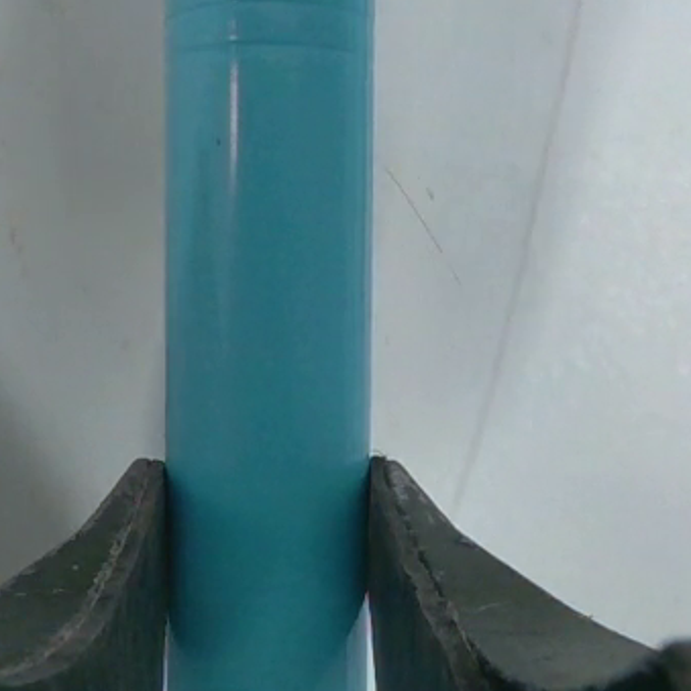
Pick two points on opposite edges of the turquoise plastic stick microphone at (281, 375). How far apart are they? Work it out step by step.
Real size ≈ 3.0 cm
Edge pixels: (168, 375), (367, 375)
Apparent size = 367 - 168 = 199 px
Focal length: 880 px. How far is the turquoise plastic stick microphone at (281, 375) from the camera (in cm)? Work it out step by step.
Depth = focal length × real size / apparent size = 880 × 3.0 / 199 = 13.3 cm
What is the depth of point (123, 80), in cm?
21.2
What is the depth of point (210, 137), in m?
0.123
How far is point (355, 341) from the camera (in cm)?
13.1
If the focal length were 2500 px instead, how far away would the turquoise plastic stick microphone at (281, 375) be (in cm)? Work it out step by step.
Depth = focal length × real size / apparent size = 2500 × 3.0 / 199 = 37.7 cm
